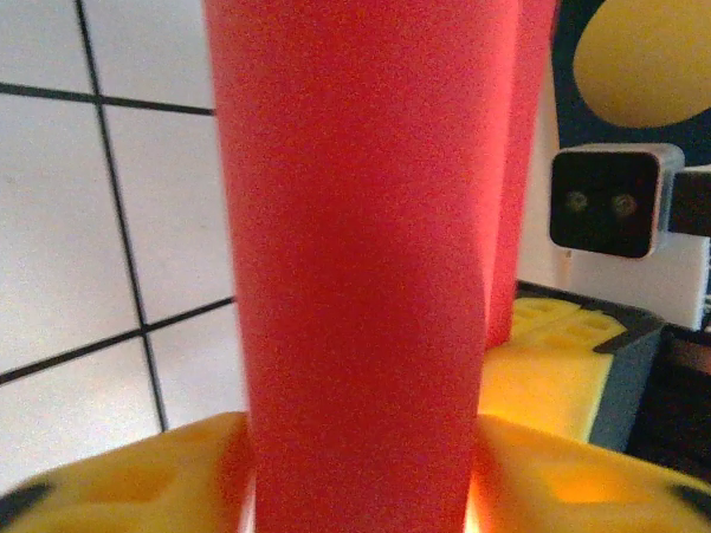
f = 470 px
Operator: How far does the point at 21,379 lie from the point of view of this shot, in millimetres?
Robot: Its depth is about 164 millimetres.
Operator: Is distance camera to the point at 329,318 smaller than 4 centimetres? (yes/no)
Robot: No
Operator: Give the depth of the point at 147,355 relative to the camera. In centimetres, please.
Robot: Somewhere near 20.7 centimetres.
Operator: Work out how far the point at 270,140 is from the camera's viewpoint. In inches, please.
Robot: Roughly 2.4 inches from the viewpoint.
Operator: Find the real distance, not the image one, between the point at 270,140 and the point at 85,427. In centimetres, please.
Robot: Somewhere around 17.5 centimetres.
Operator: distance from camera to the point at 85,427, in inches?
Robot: Depth: 7.2 inches.
